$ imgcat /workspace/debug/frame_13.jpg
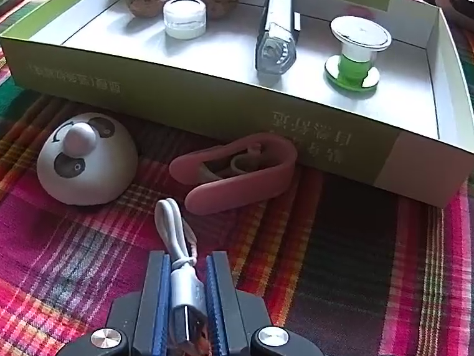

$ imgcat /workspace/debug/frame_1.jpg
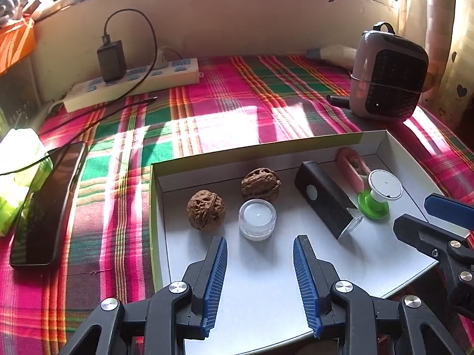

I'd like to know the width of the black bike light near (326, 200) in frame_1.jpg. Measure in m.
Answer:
0.029 metres
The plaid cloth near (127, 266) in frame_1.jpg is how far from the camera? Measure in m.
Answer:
0.146 metres
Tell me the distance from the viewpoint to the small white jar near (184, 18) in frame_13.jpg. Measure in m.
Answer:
0.226 metres
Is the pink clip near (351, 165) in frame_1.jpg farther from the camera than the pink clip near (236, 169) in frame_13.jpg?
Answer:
yes
